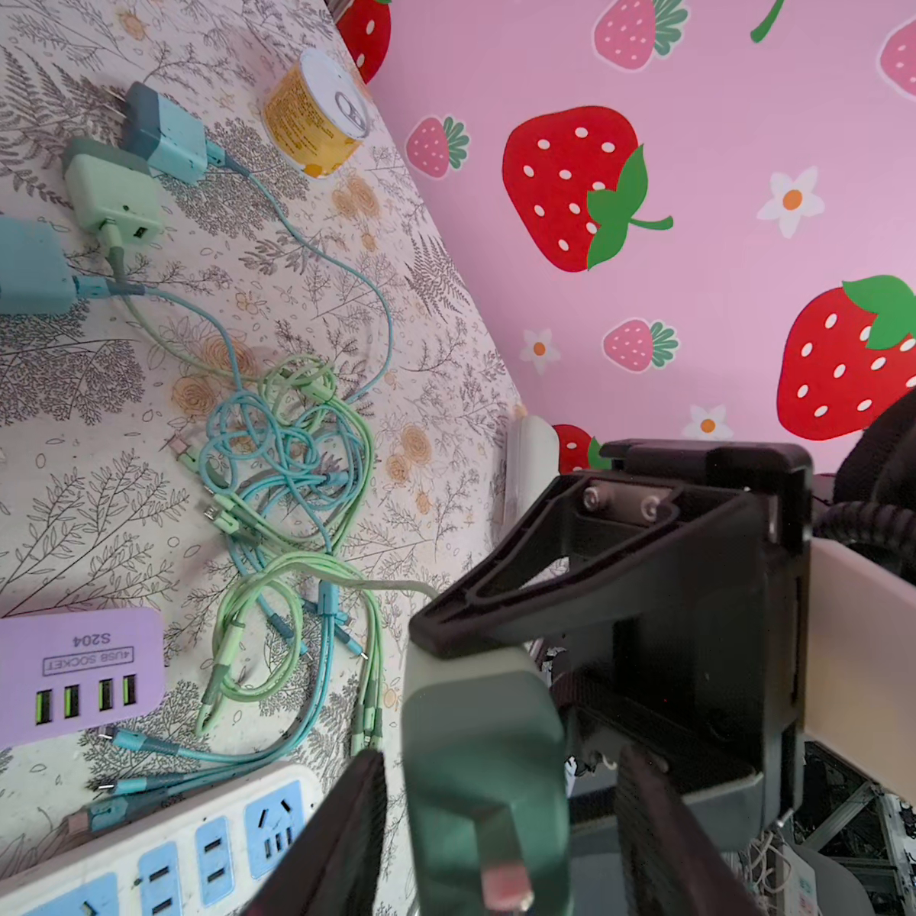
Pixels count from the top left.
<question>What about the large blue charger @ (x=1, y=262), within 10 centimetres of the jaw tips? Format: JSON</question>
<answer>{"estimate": false}</answer>
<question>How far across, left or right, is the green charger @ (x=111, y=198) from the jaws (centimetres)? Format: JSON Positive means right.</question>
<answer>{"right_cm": -23.2}</answer>
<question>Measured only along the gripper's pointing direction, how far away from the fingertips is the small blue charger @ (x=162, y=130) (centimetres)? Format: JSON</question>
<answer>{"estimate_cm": 35.2}</answer>
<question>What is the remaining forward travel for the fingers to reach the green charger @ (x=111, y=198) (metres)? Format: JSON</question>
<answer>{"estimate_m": 0.288}</answer>
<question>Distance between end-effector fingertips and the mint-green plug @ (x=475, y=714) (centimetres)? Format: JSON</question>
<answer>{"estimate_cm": 1.9}</answer>
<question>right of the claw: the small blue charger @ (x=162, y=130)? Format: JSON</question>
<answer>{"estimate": false}</answer>
